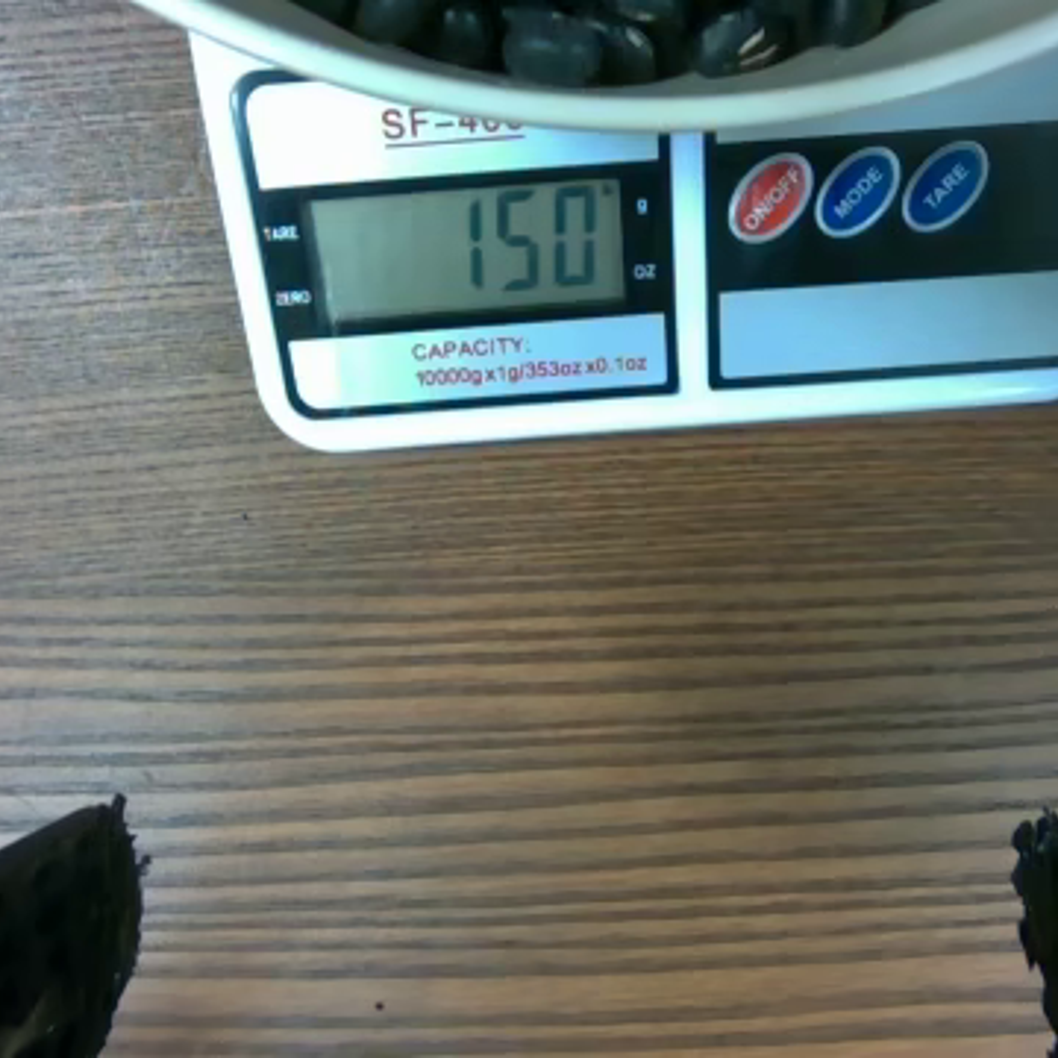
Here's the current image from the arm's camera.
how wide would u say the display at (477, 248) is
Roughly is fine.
20 millimetres

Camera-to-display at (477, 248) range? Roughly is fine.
158 millimetres

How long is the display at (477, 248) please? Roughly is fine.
51 millimetres

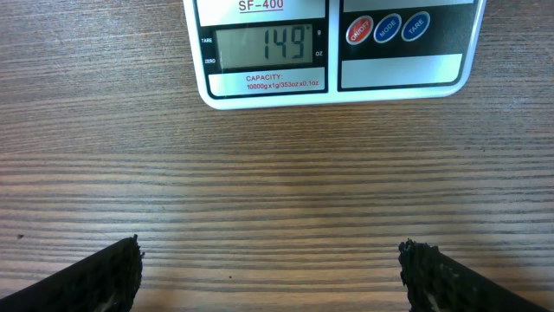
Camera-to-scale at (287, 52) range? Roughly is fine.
151 millimetres

